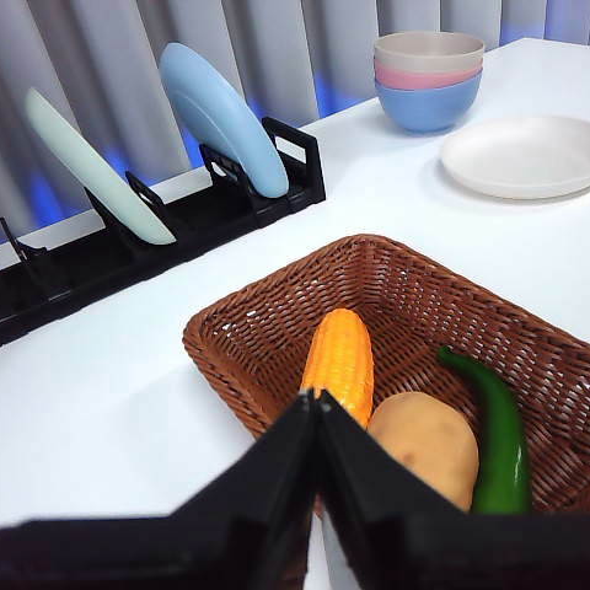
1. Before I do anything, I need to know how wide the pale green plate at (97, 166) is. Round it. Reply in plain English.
About 3 cm.
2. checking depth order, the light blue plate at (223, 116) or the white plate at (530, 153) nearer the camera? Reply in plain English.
The nearer one is the light blue plate.
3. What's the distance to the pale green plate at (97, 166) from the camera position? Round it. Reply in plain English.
It's about 50 cm away.
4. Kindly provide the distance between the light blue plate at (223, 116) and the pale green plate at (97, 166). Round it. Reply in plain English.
Around 13 cm.
